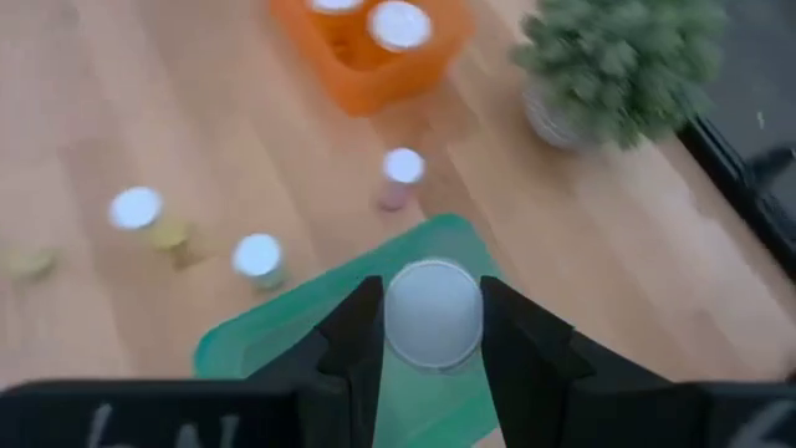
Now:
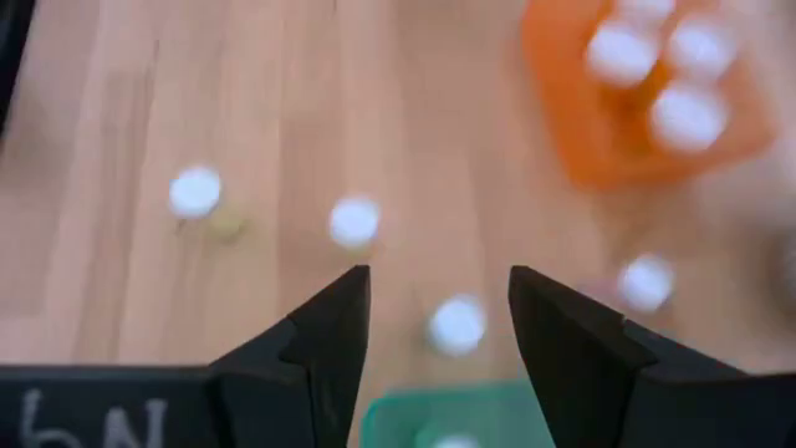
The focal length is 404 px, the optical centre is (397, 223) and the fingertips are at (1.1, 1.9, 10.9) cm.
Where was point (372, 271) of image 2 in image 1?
[191, 247]
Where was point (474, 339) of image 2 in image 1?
[275, 261]
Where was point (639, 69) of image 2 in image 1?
out of view
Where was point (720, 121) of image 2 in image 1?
[427, 17]
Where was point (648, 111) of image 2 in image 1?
[372, 28]
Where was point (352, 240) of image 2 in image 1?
[138, 223]
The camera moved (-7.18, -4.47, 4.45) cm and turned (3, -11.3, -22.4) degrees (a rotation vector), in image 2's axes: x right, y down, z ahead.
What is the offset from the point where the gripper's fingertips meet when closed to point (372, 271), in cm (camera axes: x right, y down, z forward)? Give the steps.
In image 1: (191, 247)
Lens distortion: small
Corrected for the turn = (191, 247) rotated by (-3, 11.3, 22.4) degrees = (283, 205)
Disparity in x = 283 - 372 = -89 px
Pixels from centre = 283 - 397 = -114 px
Depth = (focal length · move right - pixels from centre · move ahead) / disparity = (404 · (-7.18) - (-114) · 4.45) / (-89) = (-2900.72 - (-507.3)) / (-89) = -2393.42 / (-89) = 26.9 cm
Right of the camera = (x - centre x) · depth / focal length = (372 - 397) · 26.9 / 404 = -1.7 cm
Down from the camera = (y - centre y) · depth / focal length = (271 - 223) · 26.9 / 404 = 3.2 cm
Offset = (right, down, depth) - fingertips = (-1.7, 3.2, 26.9) - (1.1, 1.9, 10.9) = (-2.8, 1.3, 16.0) cm
If I closed now, would that point be between the fingertips? no
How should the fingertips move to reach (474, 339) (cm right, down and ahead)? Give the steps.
In image 1: (275, 261)
Lens distortion: small
Corrected for the turn = (275, 261) rotated by (-3, 11.3, 22.4) degrees = (347, 247)
Disparity in x = 347 - 474 = -127 px
Pixels from centre = 347 - 397 = -50 px
Depth = (focal length · move right - pixels from centre · move ahead) / disparity = (404 · (-7.18) - (-50) · 4.45) / (-127) = (-2900.72 - (-222.5)) / (-127) = -2678.22 / (-127) = 21.1 cm
Right of the camera = (x - centre x) · depth / focal length = (474 - 397) · 21.1 / 404 = 4.0 cm
Down from the camera = (y - centre y) · depth / focal length = (339 - 223) · 21.1 / 404 = 6.1 cm
Offset = (right, down, depth) - fingertips = (4.0, 6.1, 21.1) - (1.1, 1.9, 10.9) = (2.9, 4.2, 10.2) cm
If I closed now, would that point be between the fingertips? no
